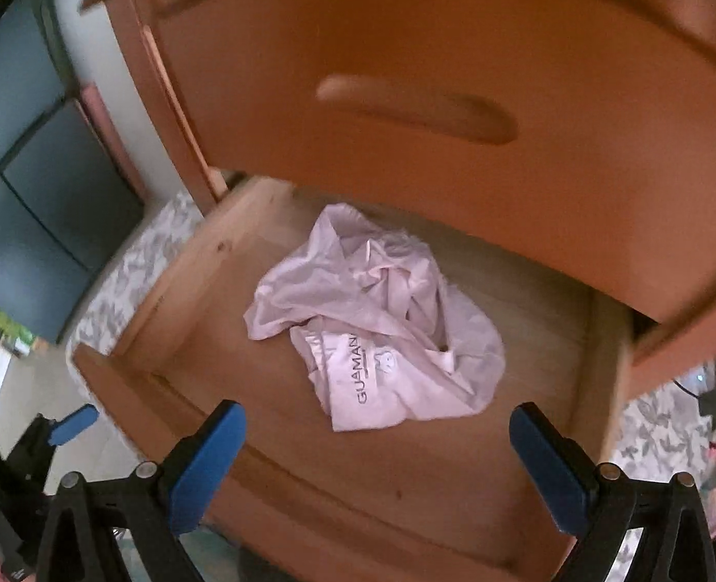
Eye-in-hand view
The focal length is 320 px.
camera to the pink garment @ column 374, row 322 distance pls 24.6 centimeters
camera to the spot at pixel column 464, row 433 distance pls 21.0 centimeters
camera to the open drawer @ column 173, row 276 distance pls 24.1 centimeters
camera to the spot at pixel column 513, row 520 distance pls 16.8 centimeters
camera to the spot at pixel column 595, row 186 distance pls 10.7 centimeters
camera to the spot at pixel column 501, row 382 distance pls 22.7 centimeters
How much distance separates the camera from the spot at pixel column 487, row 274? 27.8 centimeters
